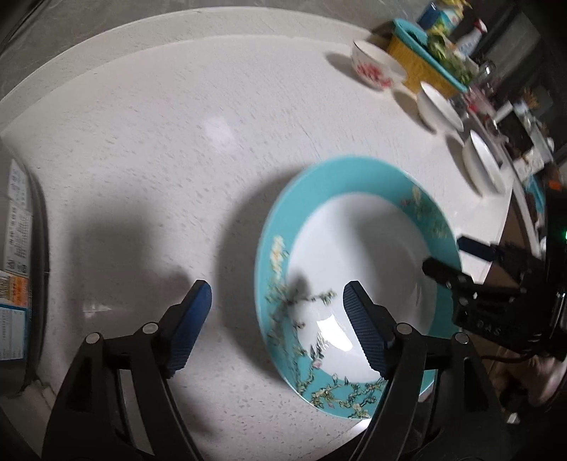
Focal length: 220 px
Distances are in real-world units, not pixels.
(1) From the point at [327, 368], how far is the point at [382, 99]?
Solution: 37.9 centimetres
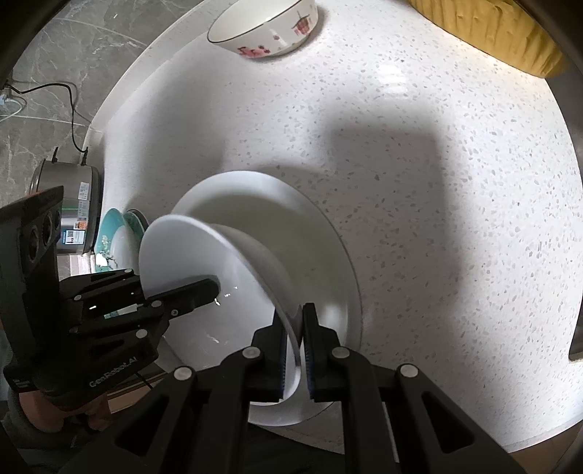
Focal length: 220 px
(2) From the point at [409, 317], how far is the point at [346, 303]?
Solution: 4.2 centimetres
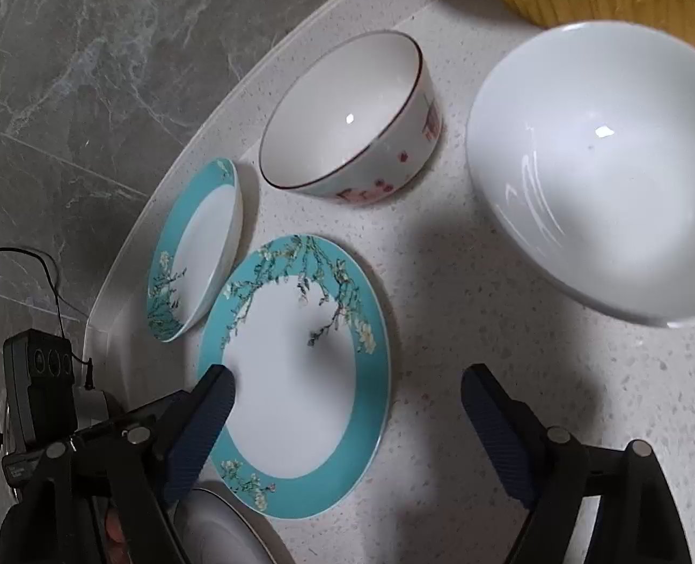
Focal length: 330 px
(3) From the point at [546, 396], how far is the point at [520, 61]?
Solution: 13.1 centimetres
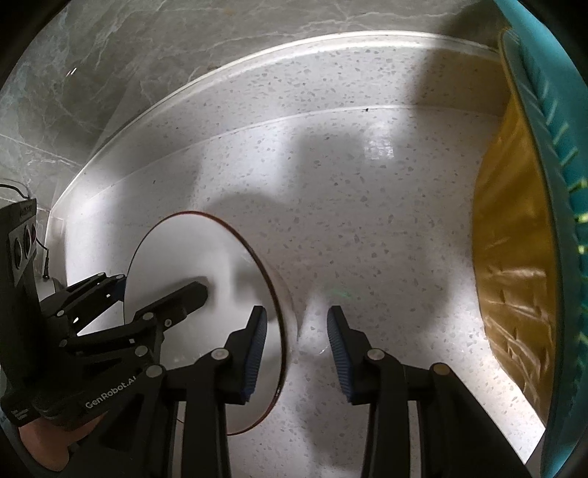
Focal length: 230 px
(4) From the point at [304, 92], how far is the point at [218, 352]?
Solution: 15.9 centimetres
